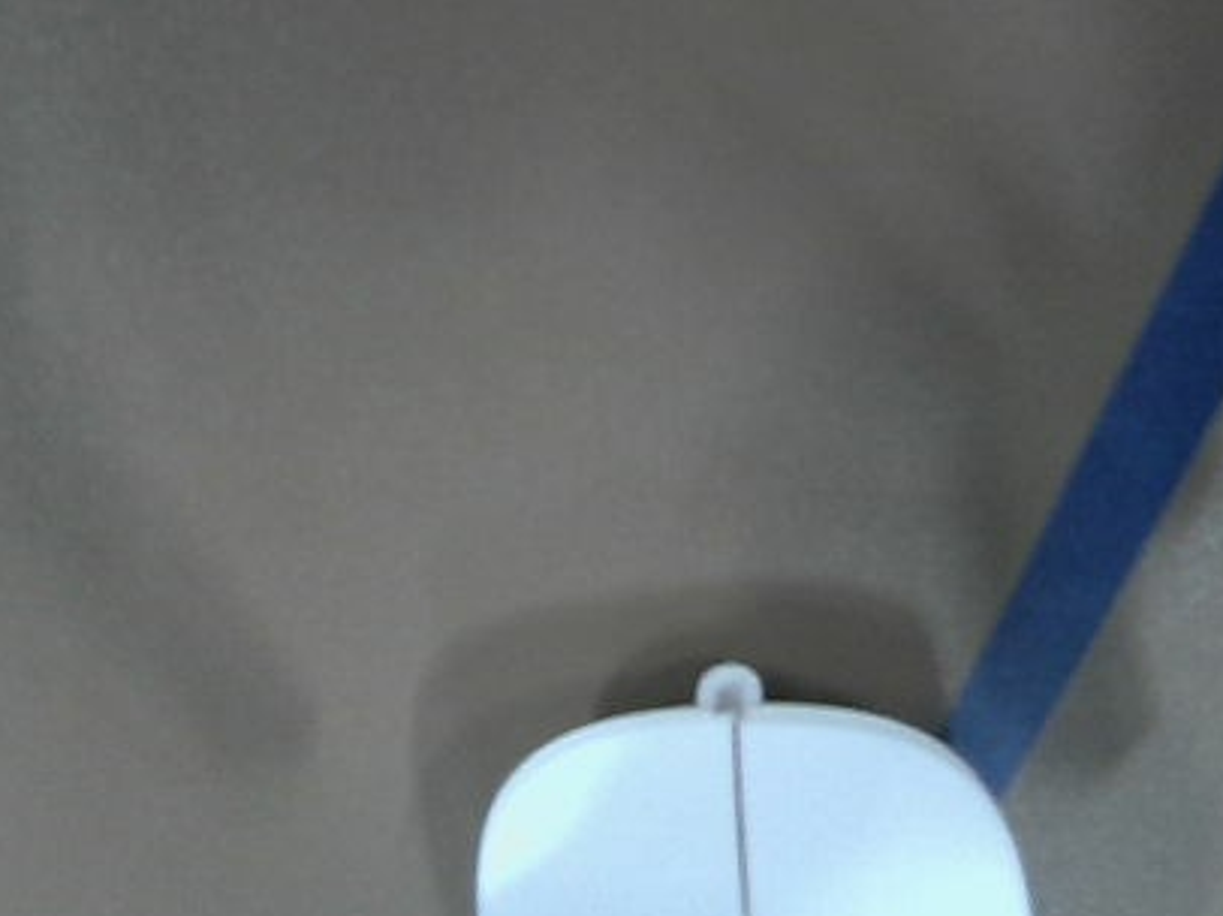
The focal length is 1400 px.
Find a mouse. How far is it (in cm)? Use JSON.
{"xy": [724, 851], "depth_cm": 13.1}
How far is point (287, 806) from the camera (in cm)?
15.4
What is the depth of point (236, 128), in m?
0.109
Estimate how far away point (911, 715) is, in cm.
14.4
